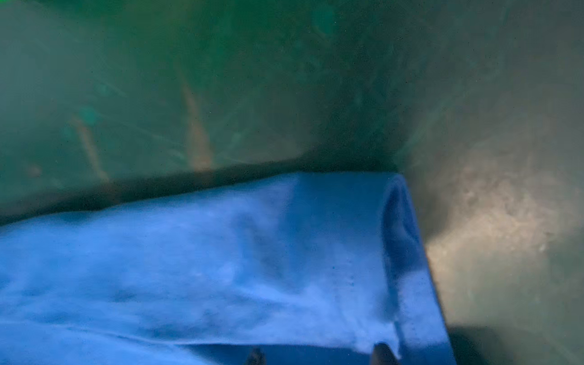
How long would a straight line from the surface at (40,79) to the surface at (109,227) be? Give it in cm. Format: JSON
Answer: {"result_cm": 5.9}
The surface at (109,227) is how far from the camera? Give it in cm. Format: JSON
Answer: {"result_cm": 13.4}
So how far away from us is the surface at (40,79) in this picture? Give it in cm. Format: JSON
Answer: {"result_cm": 12.6}
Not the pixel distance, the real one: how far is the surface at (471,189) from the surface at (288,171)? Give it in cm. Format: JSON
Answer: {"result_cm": 6.0}
